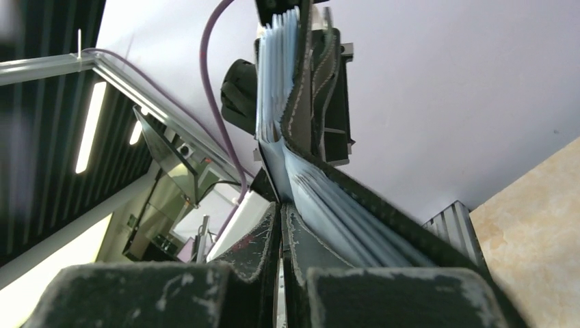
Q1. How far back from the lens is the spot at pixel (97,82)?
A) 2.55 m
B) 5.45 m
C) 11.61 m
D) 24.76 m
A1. A) 2.55 m

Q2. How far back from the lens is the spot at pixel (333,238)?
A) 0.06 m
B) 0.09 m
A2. B) 0.09 m

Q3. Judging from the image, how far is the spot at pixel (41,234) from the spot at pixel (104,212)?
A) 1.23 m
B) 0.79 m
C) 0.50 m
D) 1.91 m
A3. B) 0.79 m

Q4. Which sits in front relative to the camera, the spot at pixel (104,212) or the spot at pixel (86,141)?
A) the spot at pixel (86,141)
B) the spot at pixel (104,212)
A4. A) the spot at pixel (86,141)

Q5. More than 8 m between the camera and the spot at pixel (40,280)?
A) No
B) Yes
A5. A) No

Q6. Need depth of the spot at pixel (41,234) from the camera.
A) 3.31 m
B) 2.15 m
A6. A) 3.31 m

